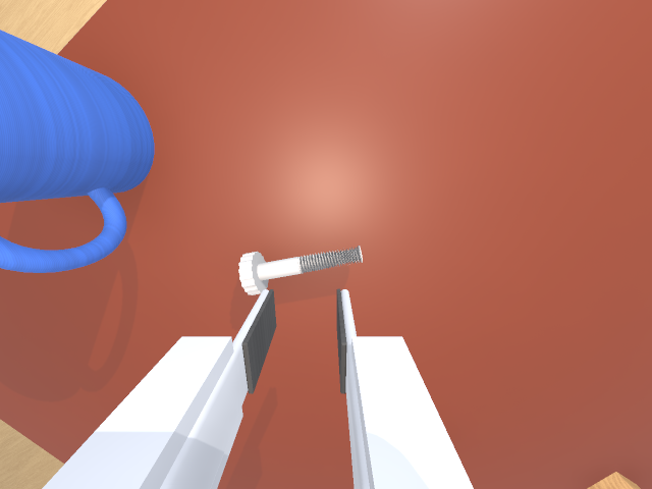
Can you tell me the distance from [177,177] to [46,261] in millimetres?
79

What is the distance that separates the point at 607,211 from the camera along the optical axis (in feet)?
0.500

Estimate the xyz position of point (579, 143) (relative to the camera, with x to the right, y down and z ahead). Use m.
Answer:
(0.156, -0.063, 0.141)

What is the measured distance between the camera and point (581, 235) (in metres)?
0.158

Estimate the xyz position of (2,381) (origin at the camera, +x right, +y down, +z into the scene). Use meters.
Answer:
(-0.296, 0.126, 0.209)

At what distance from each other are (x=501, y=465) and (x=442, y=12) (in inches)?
14.87

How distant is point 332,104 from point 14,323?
307mm

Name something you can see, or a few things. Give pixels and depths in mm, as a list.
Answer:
- mug [66,147]: 99 mm
- bolt [287,267]: 148 mm

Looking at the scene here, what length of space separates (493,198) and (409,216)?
5.6cm

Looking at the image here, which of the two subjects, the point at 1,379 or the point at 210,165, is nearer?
the point at 210,165

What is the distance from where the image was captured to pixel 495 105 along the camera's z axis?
0.446 ft

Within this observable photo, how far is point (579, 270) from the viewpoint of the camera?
165 millimetres

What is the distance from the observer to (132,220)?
6.36 inches

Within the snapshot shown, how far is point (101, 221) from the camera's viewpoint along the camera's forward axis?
0.532 ft

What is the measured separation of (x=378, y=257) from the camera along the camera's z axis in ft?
0.543

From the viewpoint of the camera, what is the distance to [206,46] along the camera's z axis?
130 millimetres

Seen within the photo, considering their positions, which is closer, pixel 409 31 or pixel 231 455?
pixel 409 31

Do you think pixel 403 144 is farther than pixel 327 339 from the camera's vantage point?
No
